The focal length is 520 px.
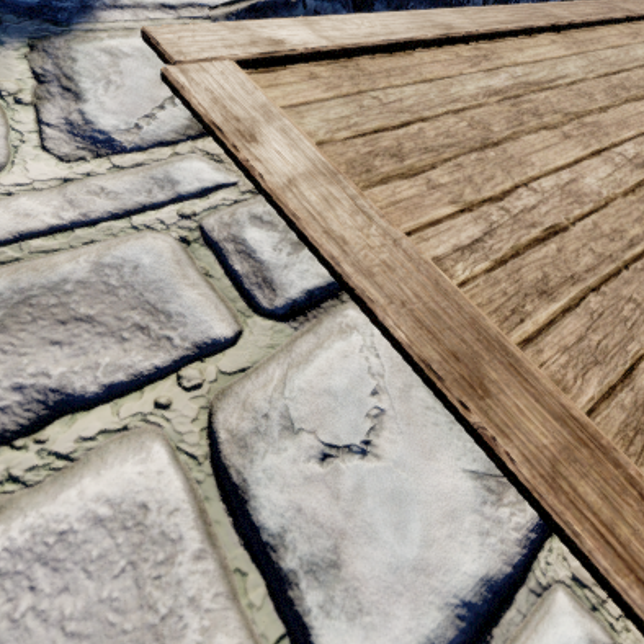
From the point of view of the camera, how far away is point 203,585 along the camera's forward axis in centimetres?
76

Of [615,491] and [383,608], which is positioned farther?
[615,491]

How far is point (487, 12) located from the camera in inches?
89.7

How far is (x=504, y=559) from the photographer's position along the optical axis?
86cm

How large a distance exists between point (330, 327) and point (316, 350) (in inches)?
2.5

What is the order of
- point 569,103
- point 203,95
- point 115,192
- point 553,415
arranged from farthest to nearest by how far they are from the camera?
1. point 569,103
2. point 203,95
3. point 115,192
4. point 553,415

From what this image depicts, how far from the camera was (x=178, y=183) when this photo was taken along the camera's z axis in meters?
1.19

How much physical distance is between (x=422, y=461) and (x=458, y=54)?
5.75 feet

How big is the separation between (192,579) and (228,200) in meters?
0.76

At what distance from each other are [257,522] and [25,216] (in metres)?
0.73

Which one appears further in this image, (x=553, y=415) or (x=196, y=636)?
(x=553, y=415)

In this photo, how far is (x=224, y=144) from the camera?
128 cm

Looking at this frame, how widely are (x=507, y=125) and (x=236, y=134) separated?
1.00 m

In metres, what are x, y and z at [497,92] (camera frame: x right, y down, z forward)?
(0.68, -0.88, 1.87)

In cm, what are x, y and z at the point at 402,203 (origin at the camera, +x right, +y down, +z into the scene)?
(22, -32, 134)

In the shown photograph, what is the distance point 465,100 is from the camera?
1.77m

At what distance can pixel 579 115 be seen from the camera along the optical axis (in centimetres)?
194

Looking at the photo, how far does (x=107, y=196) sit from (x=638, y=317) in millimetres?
1290

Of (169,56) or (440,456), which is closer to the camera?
(440,456)

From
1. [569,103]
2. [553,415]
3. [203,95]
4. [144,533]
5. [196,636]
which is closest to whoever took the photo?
[196,636]

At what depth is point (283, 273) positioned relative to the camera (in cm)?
111

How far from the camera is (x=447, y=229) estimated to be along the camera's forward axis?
1.31 m

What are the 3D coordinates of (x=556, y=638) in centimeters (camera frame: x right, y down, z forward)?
(35, 46, 81)
